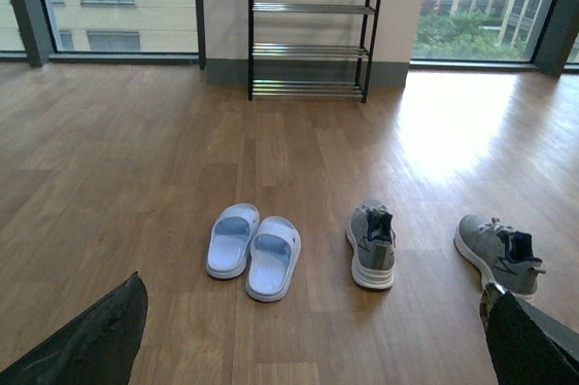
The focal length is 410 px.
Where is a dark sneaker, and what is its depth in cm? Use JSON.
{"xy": [495, 247], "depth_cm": 81.6}
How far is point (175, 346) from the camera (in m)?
0.683
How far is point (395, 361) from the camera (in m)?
0.674
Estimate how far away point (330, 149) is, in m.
1.337
